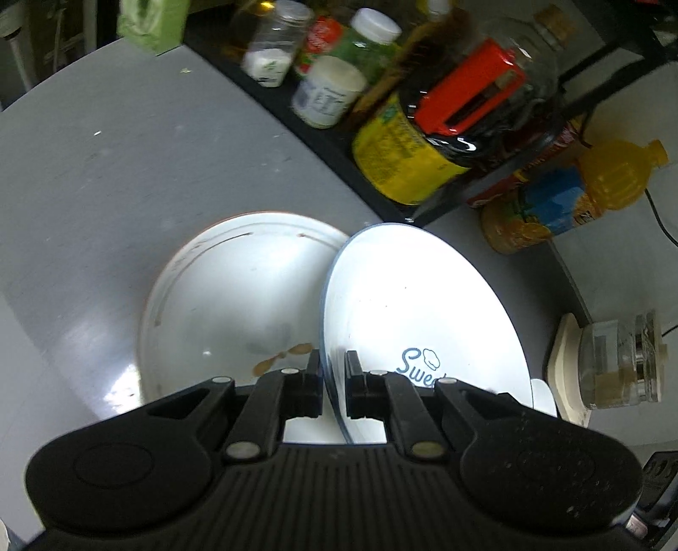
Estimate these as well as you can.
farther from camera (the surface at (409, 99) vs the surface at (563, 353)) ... the surface at (563, 353)
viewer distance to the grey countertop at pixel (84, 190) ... 18.7 centimeters
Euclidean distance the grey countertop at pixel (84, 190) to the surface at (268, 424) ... 24.3 centimeters
